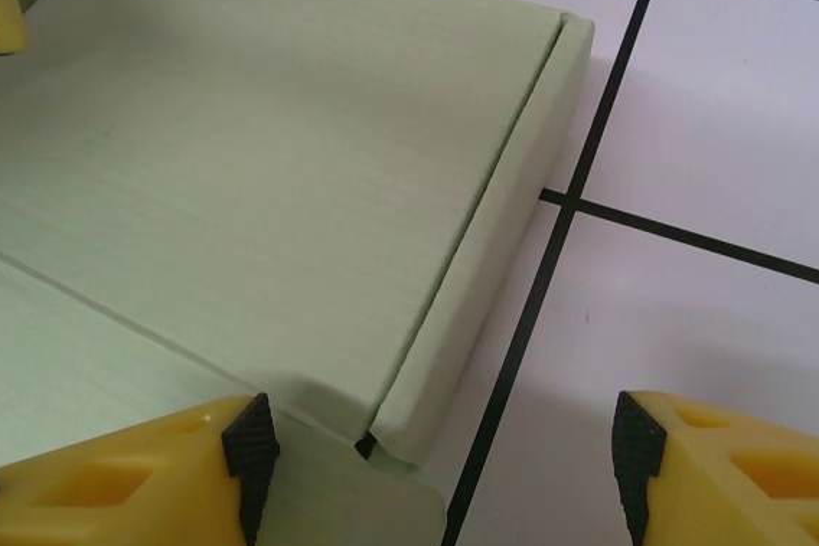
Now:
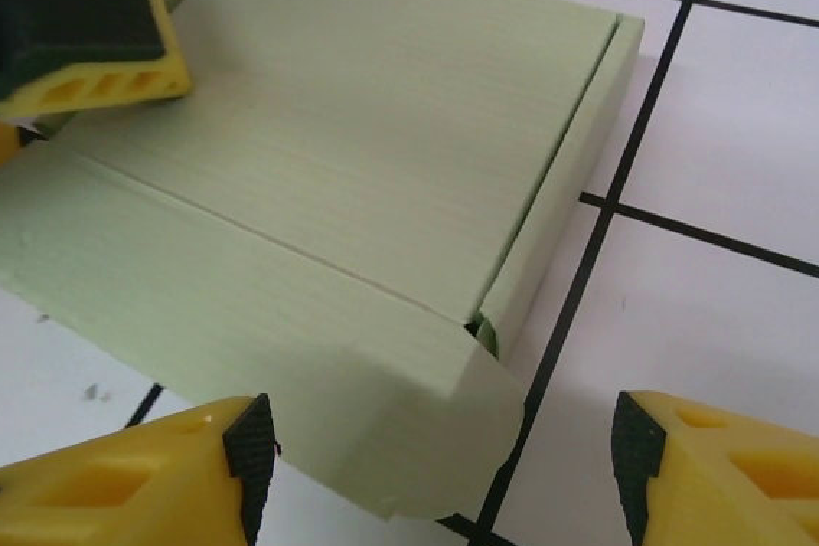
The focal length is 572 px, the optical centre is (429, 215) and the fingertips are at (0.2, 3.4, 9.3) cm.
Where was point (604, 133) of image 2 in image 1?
[558, 136]
